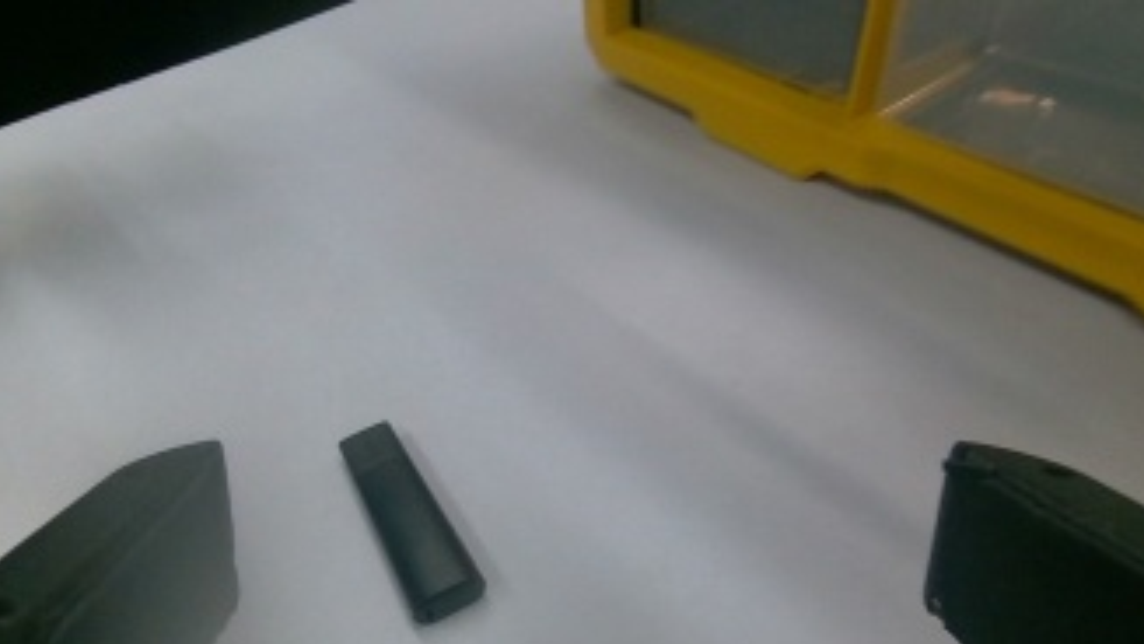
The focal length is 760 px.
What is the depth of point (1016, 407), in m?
0.197
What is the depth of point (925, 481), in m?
0.186
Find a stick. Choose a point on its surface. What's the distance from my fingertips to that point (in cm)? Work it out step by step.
Where the fingertips would meet: pixel (569, 463), depth ~ 11.2 cm
Stick: pixel (411, 523), depth ~ 19.1 cm
Forward = object depth - fingertip depth = 19.1 - 11.2 = 7.9 cm
Right of the fingertips ~ -3.4 cm
Down from the fingertips ~ 2.0 cm
Straight-line distance = sqrt(forward**2 + right**2 + down**2) = sqrt(7.9**2 + (-3.4)**2 + 2.0**2) = 8.8 cm
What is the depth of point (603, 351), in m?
0.233
